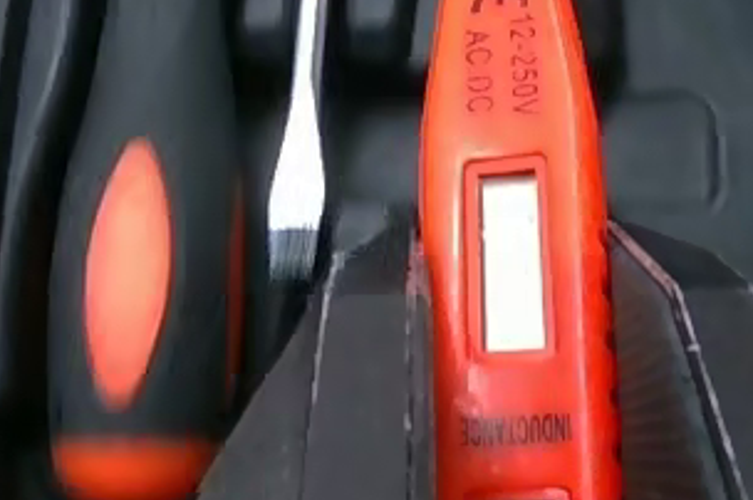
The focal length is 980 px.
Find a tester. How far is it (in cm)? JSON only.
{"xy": [501, 33], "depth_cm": 10.3}
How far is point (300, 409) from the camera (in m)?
0.067
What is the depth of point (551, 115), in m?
0.097
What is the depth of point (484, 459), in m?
0.083
